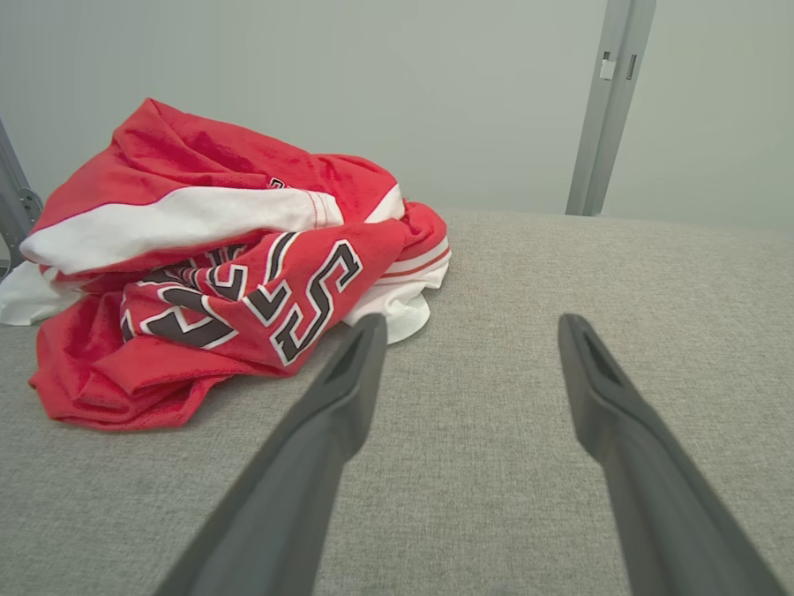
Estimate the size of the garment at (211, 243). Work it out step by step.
True size: about 27.6 cm
Edges: (10, 322), (389, 174)
Size in pixels = sqrt((389 - 10)^2 + (322 - 174)^2) = 407 px
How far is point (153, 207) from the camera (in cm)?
22.3
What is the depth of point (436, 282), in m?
0.298
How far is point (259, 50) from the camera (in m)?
0.624
